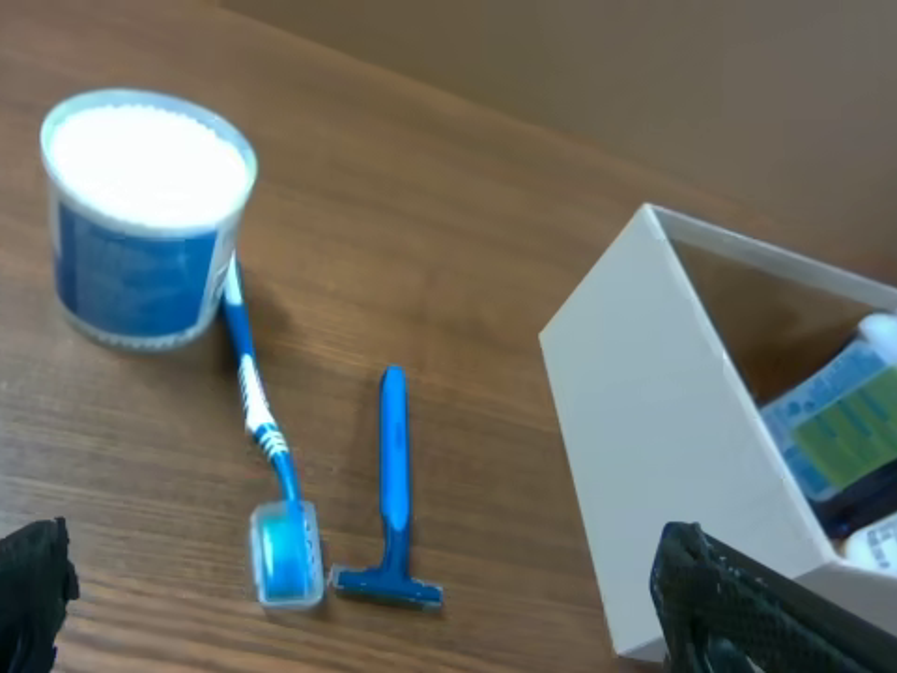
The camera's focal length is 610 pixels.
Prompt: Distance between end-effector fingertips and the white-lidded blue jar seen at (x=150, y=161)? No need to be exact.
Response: 0.19 m away.

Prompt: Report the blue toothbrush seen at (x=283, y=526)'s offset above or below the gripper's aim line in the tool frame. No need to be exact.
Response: It's 0.09 m down in the gripper's frame.

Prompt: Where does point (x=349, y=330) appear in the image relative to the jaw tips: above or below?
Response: In the image, point (x=349, y=330) is above the jaw tips.

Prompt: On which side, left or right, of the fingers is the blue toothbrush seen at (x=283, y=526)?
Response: Left, as far as I can tell.

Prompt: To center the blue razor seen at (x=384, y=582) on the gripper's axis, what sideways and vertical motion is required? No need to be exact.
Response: Go 0.01 m right and 0.11 m down.

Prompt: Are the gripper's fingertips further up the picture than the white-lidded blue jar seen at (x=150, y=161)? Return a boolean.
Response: False.

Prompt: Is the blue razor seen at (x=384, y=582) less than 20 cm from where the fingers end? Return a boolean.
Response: True

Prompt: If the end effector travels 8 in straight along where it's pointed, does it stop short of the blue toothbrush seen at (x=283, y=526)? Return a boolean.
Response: False

